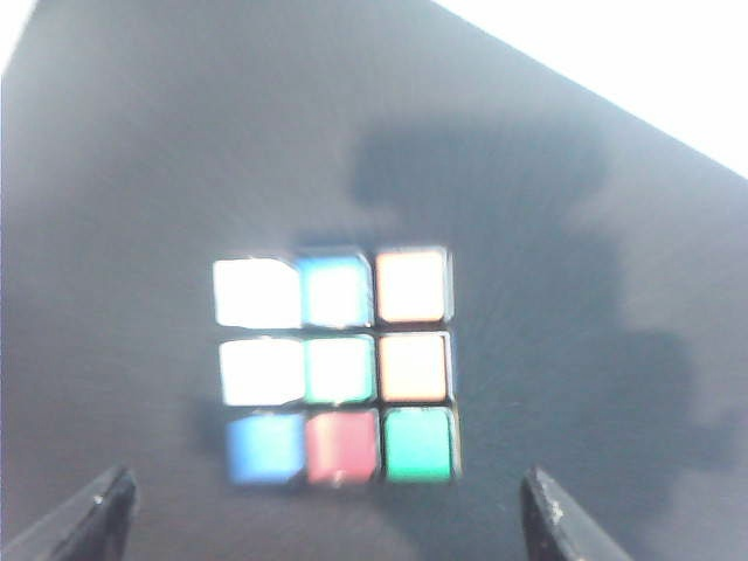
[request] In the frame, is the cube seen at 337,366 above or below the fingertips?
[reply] above
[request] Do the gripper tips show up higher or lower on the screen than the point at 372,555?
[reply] higher
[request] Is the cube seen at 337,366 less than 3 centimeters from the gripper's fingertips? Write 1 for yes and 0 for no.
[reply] 0
